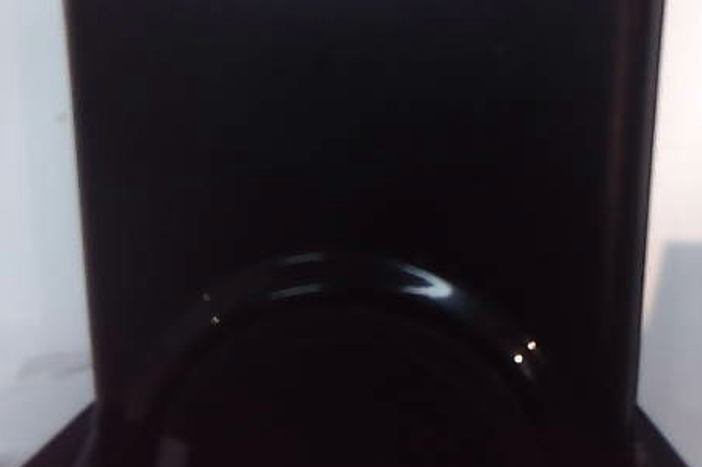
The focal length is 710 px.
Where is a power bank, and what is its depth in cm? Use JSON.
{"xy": [362, 108], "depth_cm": 8.1}
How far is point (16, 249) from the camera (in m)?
0.11
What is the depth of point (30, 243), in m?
0.11
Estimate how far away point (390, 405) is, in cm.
8.1
